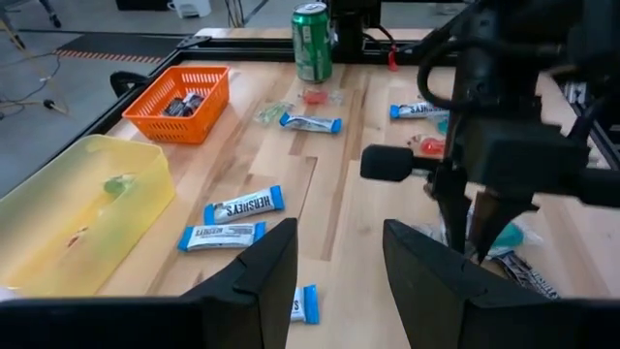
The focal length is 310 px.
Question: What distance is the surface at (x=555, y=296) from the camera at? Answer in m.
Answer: 0.271

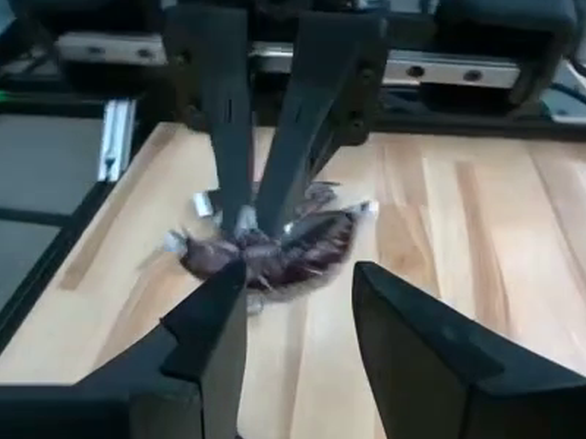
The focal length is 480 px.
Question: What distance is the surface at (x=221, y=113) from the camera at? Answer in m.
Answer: 0.146

